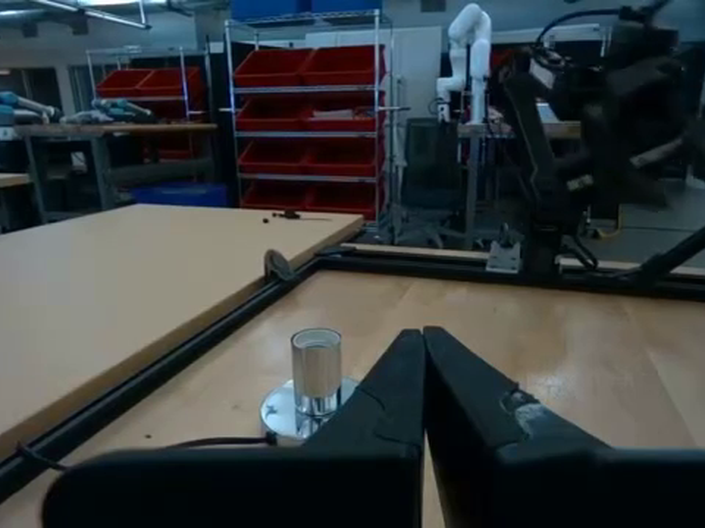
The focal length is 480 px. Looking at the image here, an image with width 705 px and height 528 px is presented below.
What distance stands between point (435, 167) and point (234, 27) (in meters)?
1.941

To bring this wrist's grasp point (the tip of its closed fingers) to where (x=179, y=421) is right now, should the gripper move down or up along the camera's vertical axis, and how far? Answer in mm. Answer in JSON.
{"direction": "down", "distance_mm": 114}

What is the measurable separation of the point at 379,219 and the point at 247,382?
132.84 inches

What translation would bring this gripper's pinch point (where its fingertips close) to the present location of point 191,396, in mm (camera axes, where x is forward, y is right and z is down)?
(338, -165, 103)

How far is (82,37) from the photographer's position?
523.6 cm

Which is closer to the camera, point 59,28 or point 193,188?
point 193,188

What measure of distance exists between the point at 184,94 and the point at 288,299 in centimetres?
389.5

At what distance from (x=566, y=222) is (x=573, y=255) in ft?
0.283

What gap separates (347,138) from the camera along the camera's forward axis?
12.032ft

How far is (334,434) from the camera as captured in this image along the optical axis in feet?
0.199

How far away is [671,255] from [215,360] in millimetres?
618

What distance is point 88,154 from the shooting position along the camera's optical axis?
338.5 centimetres

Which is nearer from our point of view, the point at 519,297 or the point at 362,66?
the point at 519,297

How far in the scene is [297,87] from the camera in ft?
11.734

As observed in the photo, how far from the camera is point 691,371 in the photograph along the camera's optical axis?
46.4cm

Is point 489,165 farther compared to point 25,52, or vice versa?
point 25,52

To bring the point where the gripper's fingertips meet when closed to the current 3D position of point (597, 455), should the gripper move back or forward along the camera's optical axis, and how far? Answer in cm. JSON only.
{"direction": "back", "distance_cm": 7.1}

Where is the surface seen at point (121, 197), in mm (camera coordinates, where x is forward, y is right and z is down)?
(3471, -1640, -474)

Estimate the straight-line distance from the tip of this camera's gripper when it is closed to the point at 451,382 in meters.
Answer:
0.031

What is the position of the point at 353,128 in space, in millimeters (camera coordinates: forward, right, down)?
(3557, 9, -1010)

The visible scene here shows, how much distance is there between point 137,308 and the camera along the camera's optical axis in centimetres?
64.8

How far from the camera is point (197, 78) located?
4138 mm

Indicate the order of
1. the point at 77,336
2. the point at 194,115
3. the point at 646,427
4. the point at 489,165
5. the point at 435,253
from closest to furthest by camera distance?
the point at 646,427 < the point at 77,336 < the point at 435,253 < the point at 489,165 < the point at 194,115

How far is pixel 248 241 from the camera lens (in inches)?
39.01

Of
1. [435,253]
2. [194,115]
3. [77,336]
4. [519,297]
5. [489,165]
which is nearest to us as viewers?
[77,336]

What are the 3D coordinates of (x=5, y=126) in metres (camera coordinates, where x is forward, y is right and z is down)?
(3.257, -2.288, -0.905)

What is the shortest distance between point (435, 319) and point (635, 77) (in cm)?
34.6
